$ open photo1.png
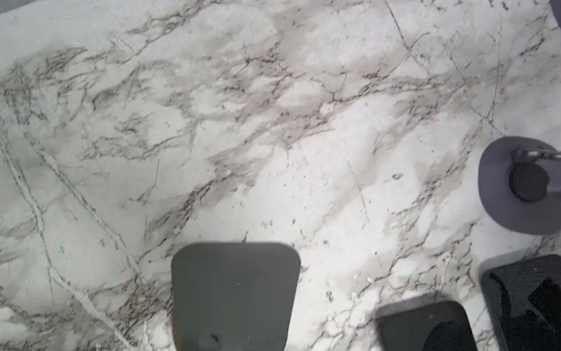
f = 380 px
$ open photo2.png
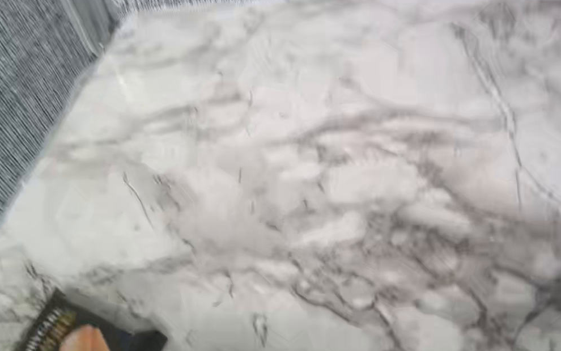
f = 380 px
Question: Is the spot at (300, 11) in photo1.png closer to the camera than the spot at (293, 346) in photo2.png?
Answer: no

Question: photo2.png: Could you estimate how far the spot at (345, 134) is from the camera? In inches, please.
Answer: around 10.5 inches

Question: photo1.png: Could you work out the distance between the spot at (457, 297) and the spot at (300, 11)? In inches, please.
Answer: around 10.7 inches

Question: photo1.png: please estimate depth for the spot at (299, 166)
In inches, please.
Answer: around 13.1 inches

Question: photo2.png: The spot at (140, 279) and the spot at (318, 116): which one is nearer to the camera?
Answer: the spot at (140, 279)

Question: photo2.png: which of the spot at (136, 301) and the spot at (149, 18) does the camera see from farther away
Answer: the spot at (149, 18)

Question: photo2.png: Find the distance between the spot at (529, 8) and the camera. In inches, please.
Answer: around 13.1 inches

